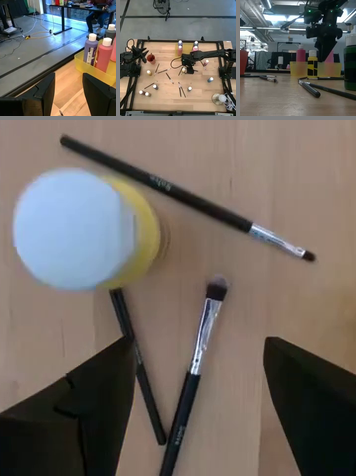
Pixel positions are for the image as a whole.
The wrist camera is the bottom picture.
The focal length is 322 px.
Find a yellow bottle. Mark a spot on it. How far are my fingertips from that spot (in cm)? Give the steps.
Where the fingertips would meet: pixel (204, 350), depth ≈ 10.9 cm
Yellow bottle: pixel (85, 232), depth ≈ 7.0 cm
Forward = object depth − fingertip depth = 7.0 − 10.9 = -3.9 cm
Right of the fingertips ≈ -3.0 cm
Down from the fingertips ≈ -3.2 cm
Total distance = √(forward² + right² + down²) = √((-3.9)² + (-3.0)² + (-3.2)²) = 5.9 cm
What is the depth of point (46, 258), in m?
0.072
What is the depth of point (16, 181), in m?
0.167
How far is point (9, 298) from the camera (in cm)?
17.7
